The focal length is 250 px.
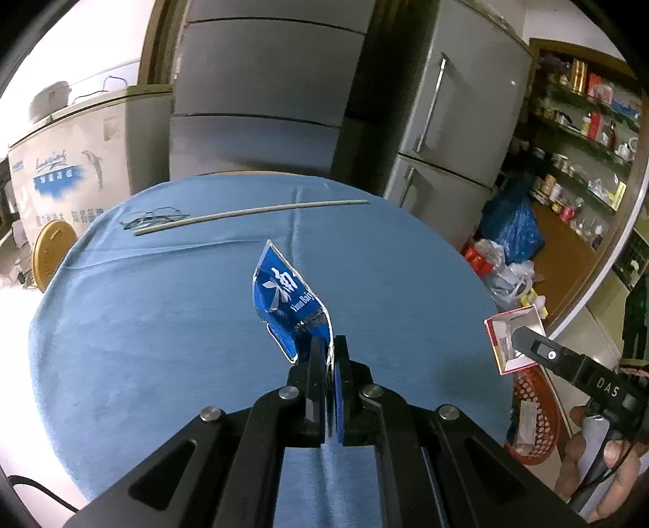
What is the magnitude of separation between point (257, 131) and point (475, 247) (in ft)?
3.637

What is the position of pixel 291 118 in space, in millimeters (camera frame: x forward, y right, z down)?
(644, -99, -485)

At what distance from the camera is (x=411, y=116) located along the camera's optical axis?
69.6cm

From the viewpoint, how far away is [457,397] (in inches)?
10.28

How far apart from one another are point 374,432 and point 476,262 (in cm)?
127.2

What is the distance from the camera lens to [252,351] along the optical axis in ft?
0.863

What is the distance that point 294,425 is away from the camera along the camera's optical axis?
0.064m

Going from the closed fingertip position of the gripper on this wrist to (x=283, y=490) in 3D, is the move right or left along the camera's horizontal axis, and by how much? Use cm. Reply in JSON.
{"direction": "left", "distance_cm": 3.6}

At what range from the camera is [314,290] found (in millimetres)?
358

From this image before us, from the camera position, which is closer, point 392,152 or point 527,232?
point 392,152

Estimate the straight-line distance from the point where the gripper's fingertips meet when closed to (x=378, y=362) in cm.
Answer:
18.2

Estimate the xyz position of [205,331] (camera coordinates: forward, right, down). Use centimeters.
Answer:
(26.7, -14.0, 6.2)

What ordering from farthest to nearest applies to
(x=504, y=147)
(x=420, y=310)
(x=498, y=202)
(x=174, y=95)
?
(x=498, y=202)
(x=504, y=147)
(x=174, y=95)
(x=420, y=310)

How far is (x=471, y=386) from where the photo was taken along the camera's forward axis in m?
0.276

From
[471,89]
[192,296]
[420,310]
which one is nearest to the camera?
[192,296]

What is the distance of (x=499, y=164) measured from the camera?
2.653 feet

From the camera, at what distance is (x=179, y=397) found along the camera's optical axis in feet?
0.656

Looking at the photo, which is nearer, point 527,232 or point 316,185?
point 316,185

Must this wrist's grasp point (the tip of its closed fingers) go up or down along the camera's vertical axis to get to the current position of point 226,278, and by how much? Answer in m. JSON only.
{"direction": "up", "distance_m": 0.035}

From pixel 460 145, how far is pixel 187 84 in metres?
0.977

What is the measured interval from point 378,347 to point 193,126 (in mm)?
800

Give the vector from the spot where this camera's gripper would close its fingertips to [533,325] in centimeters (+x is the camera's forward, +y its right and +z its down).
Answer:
(1.0, 16.2, 0.2)

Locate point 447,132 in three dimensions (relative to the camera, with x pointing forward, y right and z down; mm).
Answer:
(718, 451, -535)

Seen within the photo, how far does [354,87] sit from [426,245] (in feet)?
3.671

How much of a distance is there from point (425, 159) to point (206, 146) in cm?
76.5

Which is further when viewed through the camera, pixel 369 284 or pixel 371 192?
pixel 371 192

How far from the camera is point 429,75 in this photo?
0.579 meters
